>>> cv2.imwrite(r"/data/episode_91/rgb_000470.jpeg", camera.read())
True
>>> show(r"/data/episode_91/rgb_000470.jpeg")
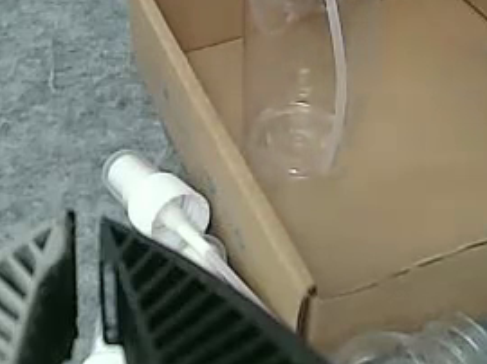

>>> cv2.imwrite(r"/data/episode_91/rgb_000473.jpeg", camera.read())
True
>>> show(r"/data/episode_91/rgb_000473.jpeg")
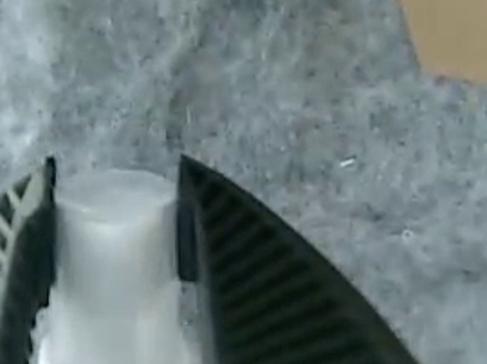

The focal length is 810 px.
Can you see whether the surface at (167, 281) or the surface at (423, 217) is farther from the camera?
The farther one is the surface at (423, 217).
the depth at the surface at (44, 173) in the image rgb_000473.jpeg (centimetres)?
The depth is 12.7 cm.
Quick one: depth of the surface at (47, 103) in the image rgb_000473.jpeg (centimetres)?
I'd say 16.5 cm.
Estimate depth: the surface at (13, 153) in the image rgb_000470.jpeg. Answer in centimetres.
Its depth is about 37.8 cm.
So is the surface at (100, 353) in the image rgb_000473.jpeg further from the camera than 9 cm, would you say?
Yes
